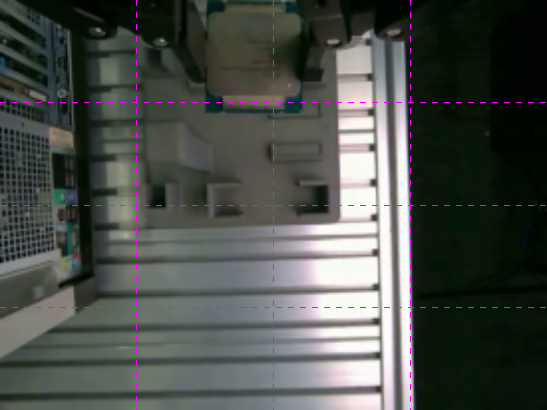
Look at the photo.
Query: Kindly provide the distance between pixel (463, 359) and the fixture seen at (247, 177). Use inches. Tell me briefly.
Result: Roughly 49.5 inches in a straight line.
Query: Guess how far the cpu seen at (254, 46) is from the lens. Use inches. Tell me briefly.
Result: It's roughly 5.9 inches from the lens.
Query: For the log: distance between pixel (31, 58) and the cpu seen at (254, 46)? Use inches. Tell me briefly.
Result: About 12.2 inches apart.
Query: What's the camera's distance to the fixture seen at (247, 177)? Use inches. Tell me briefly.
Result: Its depth is about 15.0 inches.
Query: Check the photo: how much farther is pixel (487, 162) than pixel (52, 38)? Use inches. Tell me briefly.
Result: The gap is 33.0 inches.
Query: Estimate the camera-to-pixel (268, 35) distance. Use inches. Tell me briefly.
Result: 5.9 inches from the camera.
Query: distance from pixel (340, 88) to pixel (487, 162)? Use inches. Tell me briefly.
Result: Somewhere around 42.4 inches.
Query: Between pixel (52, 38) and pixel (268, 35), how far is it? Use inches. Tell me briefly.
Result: Looks like 13.5 inches.
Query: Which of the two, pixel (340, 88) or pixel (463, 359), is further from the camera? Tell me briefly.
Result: Pixel (463, 359) lies farther out.
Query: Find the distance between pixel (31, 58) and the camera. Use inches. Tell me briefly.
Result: It's 13.2 inches away.
